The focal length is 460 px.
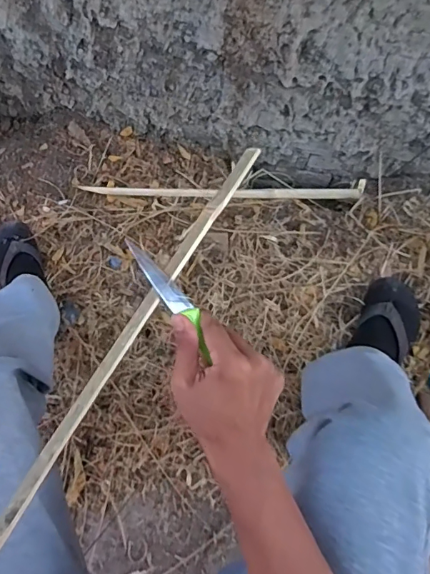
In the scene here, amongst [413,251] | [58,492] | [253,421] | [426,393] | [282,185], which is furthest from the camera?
[282,185]

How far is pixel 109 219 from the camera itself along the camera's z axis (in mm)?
967

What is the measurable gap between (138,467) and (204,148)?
689 mm

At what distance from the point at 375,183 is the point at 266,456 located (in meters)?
0.84

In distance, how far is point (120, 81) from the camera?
93.0 cm

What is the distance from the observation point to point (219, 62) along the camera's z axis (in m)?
0.87

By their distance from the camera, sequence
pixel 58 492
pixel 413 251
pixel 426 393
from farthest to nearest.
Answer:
pixel 413 251 → pixel 426 393 → pixel 58 492

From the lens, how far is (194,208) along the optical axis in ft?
3.29

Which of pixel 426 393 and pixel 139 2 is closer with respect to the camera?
pixel 139 2

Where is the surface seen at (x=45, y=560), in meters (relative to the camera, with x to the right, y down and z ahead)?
(-0.166, 0.258, 0.473)

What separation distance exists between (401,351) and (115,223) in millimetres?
597

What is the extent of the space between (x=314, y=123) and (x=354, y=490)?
74.9 centimetres

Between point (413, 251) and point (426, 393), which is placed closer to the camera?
point (426, 393)

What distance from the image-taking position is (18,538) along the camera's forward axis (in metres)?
0.45

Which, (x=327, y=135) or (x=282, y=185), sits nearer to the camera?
(x=327, y=135)

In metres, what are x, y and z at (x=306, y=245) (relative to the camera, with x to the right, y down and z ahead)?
(0.187, -0.094, 0.983)

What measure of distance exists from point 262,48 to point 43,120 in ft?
1.78

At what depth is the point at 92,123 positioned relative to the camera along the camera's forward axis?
3.350 feet

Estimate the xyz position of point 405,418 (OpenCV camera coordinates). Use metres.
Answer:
(0.170, 0.114, 0.466)

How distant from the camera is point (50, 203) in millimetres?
979

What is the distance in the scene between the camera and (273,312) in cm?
91.8

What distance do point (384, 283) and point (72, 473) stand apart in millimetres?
670

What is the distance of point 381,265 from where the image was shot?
0.99 m
